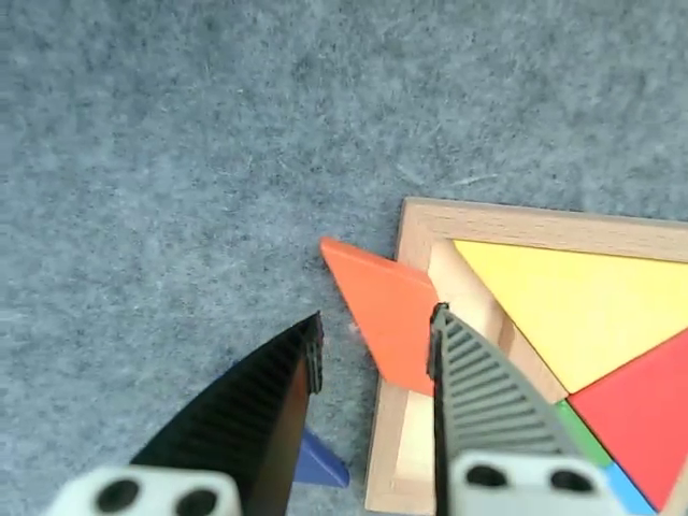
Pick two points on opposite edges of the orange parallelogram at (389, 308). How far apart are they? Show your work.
Physical size ≈ 2.7 cm
Edges: (356, 326), (433, 287)
Apparent size = √((433 − 356)² + (326 − 287)²) = 86 px
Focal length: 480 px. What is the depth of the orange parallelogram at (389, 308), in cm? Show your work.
Depth = focal length × physical size / apparent size = 480 × 2.7 / 86 = 15.1 cm
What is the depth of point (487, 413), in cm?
8.9
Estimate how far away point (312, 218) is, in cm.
15.0
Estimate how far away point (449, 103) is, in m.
0.14
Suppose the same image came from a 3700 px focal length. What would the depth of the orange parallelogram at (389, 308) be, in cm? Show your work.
Depth = focal length × physical size / apparent size = 3700 × 2.7 / 86 = 116.2 cm
